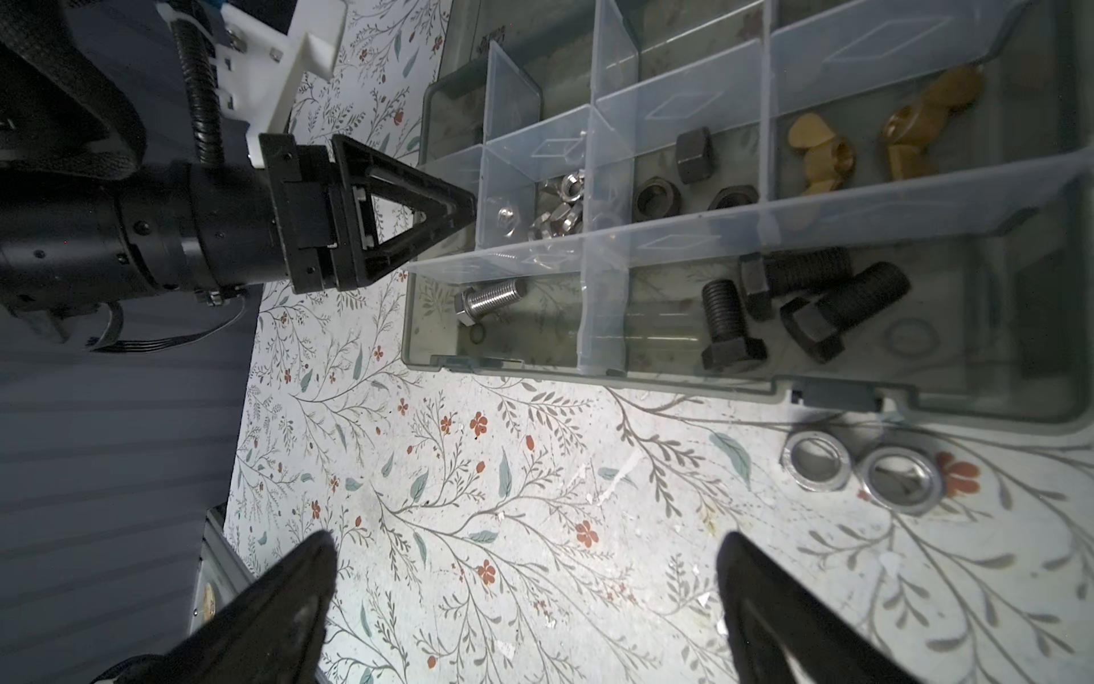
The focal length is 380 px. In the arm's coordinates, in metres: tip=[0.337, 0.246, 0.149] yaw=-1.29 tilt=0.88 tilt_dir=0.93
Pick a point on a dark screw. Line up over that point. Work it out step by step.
Dark screw: at (735, 352)
Spot straight below the gripper: (676, 476)
Offset right in the picture: about 0.038 m
Offset up in the picture: about 0.056 m
Picture right, in the arm's axes = (cos(yaw), sin(yaw)) = (cos(-1.29), sin(-1.29)) = (0.277, -0.961)
Picture up, in the arm's axes = (-sin(yaw), cos(yaw)) = (0.961, 0.277)
Move = offset right * picture right + offset up * picture up = 0.038 * (0.277, -0.961) + 0.056 * (0.961, 0.277) = (0.064, -0.021) m
New position = tip + move = (0.337, 0.246) + (0.064, -0.021) = (0.401, 0.225) m
Distance to move = sqrt(0.064^2 + (-0.021)^2) = 0.067 m
Lined up to begin with (within 0.02 m)? 0.067 >= 0.02, so no
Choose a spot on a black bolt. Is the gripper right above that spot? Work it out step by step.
Black bolt: at (776, 274)
Spot straight below the gripper: (676, 476)
Offset right in the picture: about 0.056 m
Offset up in the picture: about 0.087 m
Picture right, in the arm's axes = (cos(yaw), sin(yaw)) = (cos(-1.29), sin(-1.29)) = (0.277, -0.961)
Picture up, in the arm's axes = (-sin(yaw), cos(yaw)) = (0.961, 0.277)
Move = offset right * picture right + offset up * picture up = 0.056 * (0.277, -0.961) + 0.087 * (0.961, 0.277) = (0.099, -0.030) m
New position = tip + move = (0.337, 0.246) + (0.099, -0.030) = (0.436, 0.216) m
Distance to move = sqrt(0.099^2 + (-0.030)^2) = 0.103 m
Lined up (within 0.02 m)? 0.103 >= 0.02, so no
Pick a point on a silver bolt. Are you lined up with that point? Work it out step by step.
Silver bolt: at (507, 293)
Spot straight below the gripper: (676, 476)
Offset right in the picture: about -0.098 m
Offset up in the picture: about 0.107 m
Picture right, in the arm's axes = (cos(yaw), sin(yaw)) = (cos(-1.29), sin(-1.29)) = (0.277, -0.961)
Picture up, in the arm's axes = (-sin(yaw), cos(yaw)) = (0.961, 0.277)
Move = offset right * picture right + offset up * picture up = -0.098 * (0.277, -0.961) + 0.107 * (0.961, 0.277) = (0.076, 0.124) m
New position = tip + move = (0.337, 0.246) + (0.076, 0.124) = (0.413, 0.370) m
Distance to move = sqrt(0.076^2 + 0.124^2) = 0.145 m
Lined up (within 0.02 m)? 0.145 >= 0.02, so no
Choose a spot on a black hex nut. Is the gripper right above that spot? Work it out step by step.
Black hex nut: at (693, 143)
Spot straight below the gripper: (676, 476)
Offset right in the picture: about 0.029 m
Offset up in the picture: about 0.154 m
Picture right, in the arm's axes = (cos(yaw), sin(yaw)) = (cos(-1.29), sin(-1.29)) = (0.277, -0.961)
Picture up, in the arm's axes = (-sin(yaw), cos(yaw)) = (0.961, 0.277)
Move = offset right * picture right + offset up * picture up = 0.029 * (0.277, -0.961) + 0.154 * (0.961, 0.277) = (0.156, 0.015) m
New position = tip + move = (0.337, 0.246) + (0.156, 0.015) = (0.493, 0.261) m
Distance to move = sqrt(0.156^2 + 0.015^2) = 0.157 m
Lined up (within 0.02 m)? 0.157 >= 0.02, so no
